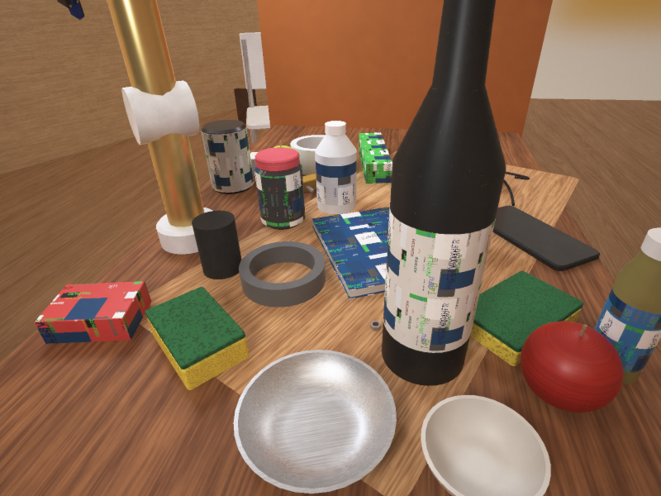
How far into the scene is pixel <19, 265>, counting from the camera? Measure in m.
1.843
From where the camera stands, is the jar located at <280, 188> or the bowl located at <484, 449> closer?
bowl
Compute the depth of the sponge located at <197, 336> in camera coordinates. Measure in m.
0.358
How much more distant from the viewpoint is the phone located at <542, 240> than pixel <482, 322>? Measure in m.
0.152
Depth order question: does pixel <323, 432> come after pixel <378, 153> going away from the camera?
No.
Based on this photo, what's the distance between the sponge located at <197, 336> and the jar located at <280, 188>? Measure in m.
0.251
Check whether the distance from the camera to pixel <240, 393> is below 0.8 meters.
Yes.
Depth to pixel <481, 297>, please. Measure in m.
0.407
